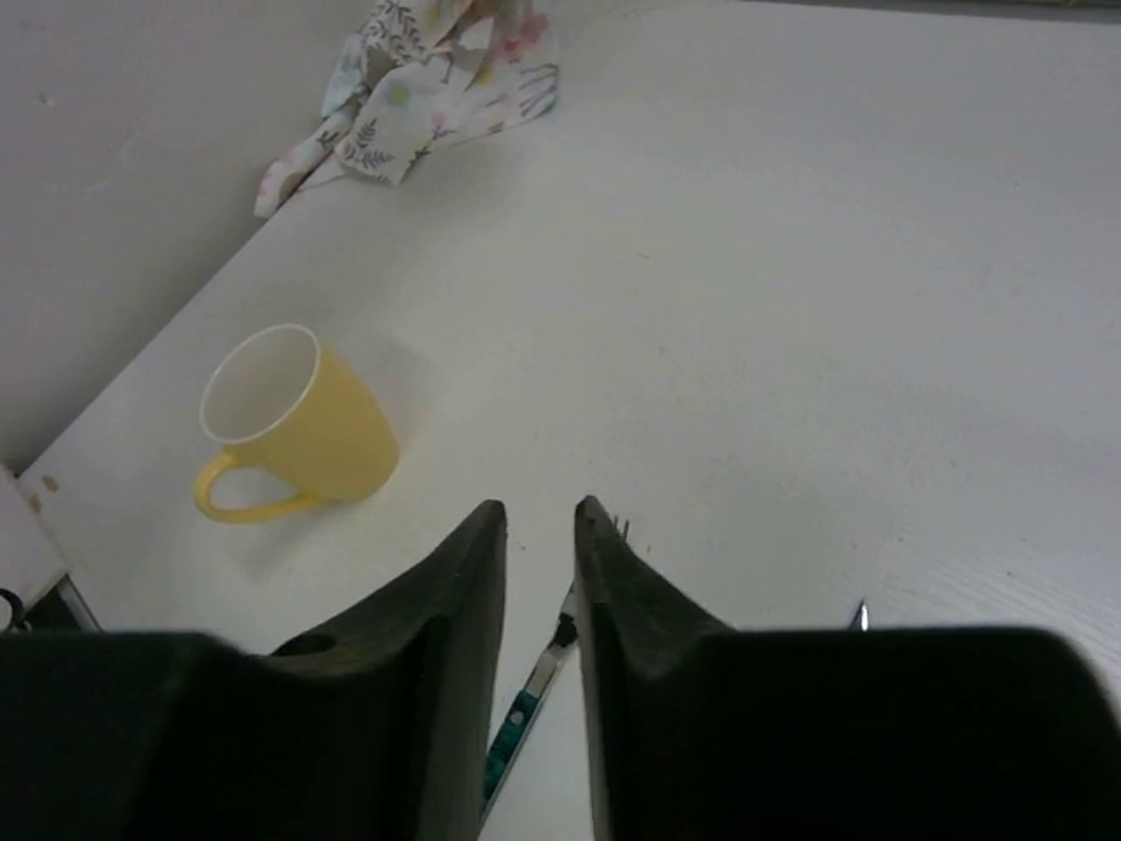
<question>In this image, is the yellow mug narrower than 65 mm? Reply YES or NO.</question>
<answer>NO</answer>
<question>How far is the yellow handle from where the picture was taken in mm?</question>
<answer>380 mm</answer>
